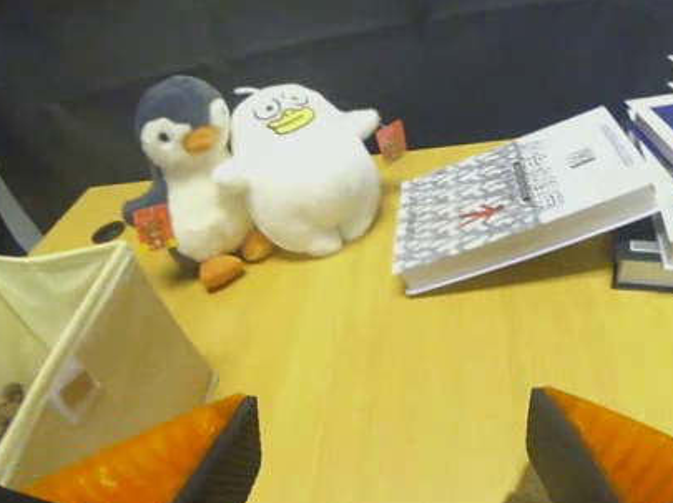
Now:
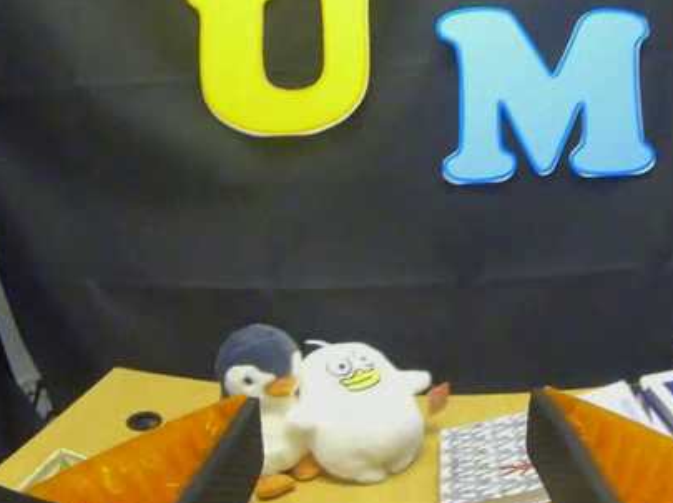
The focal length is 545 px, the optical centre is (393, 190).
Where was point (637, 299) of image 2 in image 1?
[618, 29]
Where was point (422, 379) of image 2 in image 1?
[370, 119]
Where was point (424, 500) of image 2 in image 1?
[379, 266]
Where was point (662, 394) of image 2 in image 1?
[652, 121]
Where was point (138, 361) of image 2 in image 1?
[105, 173]
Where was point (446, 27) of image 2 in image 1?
out of view
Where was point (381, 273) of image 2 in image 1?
[332, 33]
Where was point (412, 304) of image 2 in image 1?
[365, 49]
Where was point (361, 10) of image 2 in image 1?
out of view
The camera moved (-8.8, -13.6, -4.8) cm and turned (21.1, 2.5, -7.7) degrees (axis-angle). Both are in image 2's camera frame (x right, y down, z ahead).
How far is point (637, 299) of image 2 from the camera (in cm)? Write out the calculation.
In image 1: (618, 29)
Lens distortion: too large to triangulate
Estimated depth ~ 83.1 cm
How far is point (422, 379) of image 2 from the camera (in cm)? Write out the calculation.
In image 1: (370, 119)
Lens distortion: too large to triangulate
Estimated depth ~ 63.0 cm
